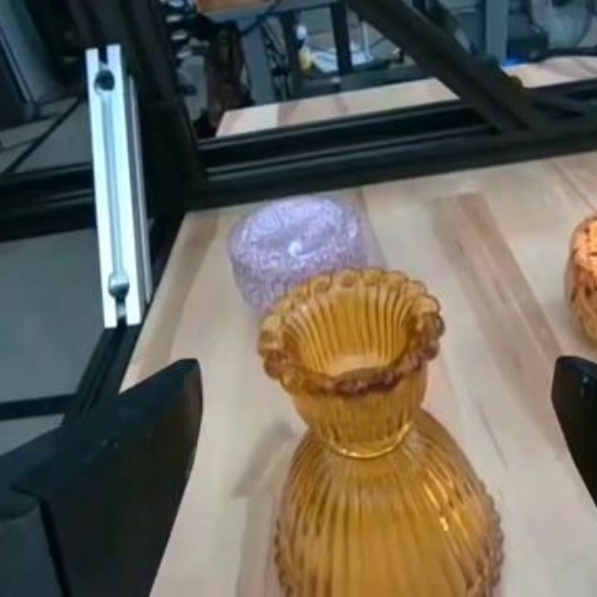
How far must you still advance to be level with the brass goblet-shaped candle holder seen at 388,524?

9 millimetres.

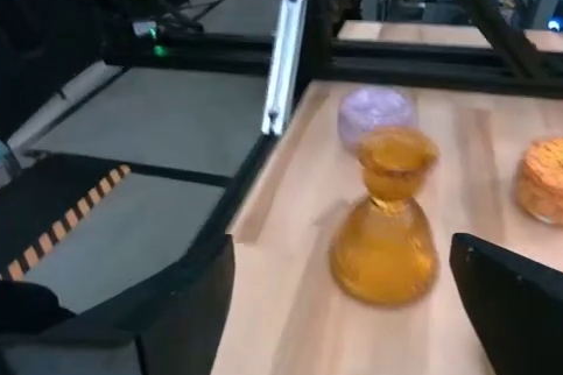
How far must you still advance to be level with the lilac glittery jar candle?

218 millimetres.

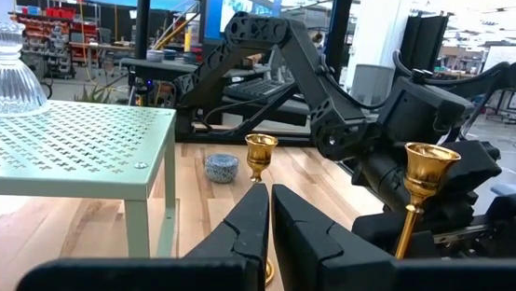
How far must you still advance to be level with the brass candlestick seen at 431,159?

76 millimetres.

